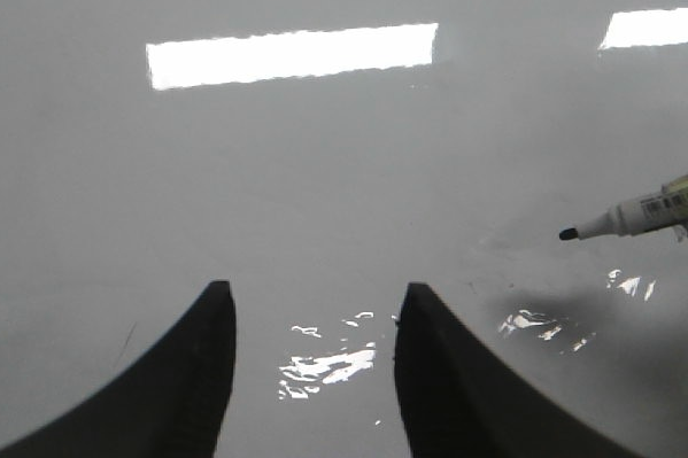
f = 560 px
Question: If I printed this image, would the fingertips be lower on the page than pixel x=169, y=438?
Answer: Nope

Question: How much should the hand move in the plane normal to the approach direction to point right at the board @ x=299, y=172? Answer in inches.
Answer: 0.3 to the left / 0.8 down

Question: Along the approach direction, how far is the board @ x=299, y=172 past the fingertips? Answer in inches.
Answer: 5.3

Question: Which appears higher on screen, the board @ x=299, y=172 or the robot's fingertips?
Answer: The board @ x=299, y=172

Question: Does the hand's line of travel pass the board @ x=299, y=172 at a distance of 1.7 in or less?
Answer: Yep

